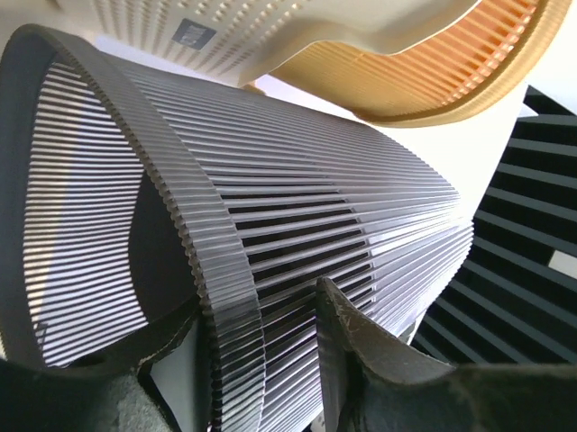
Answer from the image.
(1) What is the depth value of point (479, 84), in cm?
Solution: 26.1
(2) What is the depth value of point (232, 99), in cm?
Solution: 17.0
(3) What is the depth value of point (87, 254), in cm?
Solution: 27.0
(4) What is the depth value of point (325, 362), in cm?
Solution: 11.2
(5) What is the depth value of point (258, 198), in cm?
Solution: 13.7
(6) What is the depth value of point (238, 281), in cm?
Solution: 11.1
